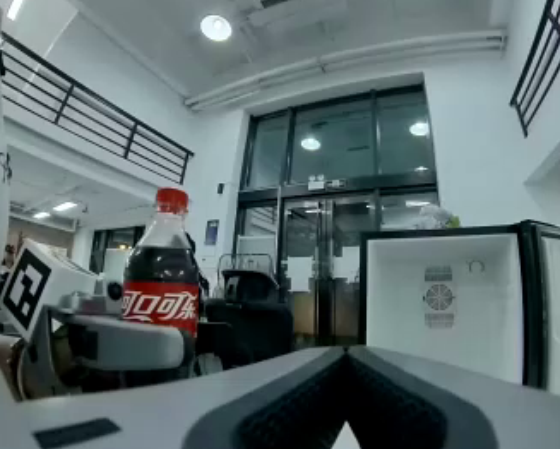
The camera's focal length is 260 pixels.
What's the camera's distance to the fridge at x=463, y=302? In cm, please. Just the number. 64
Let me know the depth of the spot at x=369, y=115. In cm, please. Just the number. 404
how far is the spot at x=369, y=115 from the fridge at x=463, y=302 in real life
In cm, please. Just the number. 412
